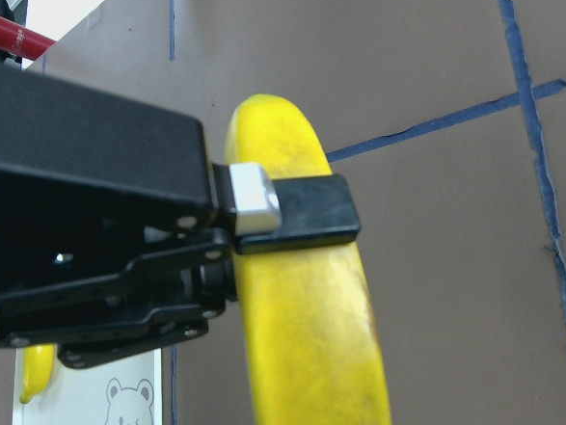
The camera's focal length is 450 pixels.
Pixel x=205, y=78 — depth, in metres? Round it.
0.55m.
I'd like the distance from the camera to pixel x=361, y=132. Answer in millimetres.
399mm.
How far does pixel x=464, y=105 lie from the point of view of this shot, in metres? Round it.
0.34m.
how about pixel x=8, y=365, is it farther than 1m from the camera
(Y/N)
N.
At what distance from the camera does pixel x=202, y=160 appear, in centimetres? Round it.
10cm.
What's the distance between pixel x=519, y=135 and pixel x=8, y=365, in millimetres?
855mm.
